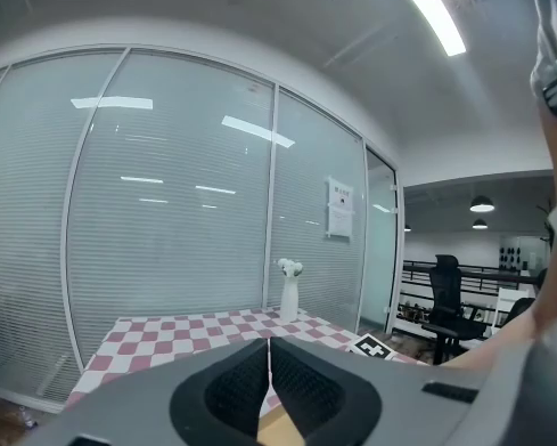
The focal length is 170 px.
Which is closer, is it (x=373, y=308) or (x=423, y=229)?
(x=373, y=308)

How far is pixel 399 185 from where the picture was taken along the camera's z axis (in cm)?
223.8

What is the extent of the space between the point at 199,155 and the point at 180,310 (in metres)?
0.842

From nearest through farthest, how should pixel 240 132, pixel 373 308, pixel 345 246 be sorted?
pixel 240 132
pixel 345 246
pixel 373 308

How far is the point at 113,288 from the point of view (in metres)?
0.566

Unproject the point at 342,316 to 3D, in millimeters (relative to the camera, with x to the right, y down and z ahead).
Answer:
(597, 830, 1378)

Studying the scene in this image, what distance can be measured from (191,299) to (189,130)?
0.931m

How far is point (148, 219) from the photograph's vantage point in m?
0.707

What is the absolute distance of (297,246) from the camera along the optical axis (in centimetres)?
116.2

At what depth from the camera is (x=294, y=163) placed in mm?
1217

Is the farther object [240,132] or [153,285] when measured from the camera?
[240,132]

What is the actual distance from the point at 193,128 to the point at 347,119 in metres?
1.565

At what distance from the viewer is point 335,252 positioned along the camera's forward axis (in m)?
1.364

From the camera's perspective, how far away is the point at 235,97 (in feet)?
3.374

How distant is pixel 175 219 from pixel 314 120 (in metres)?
1.344

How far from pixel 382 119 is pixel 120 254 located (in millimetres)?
3191

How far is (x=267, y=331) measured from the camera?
65.6 cm

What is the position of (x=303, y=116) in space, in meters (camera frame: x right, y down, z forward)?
(0.213, -0.873, 1.331)

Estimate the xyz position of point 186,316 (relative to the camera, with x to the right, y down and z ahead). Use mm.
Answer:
(-453, 452, 692)

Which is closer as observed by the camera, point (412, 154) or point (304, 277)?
point (304, 277)

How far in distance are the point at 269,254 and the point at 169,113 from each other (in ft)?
3.350

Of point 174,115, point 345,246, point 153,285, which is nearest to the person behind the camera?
point 153,285

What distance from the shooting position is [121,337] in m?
0.399
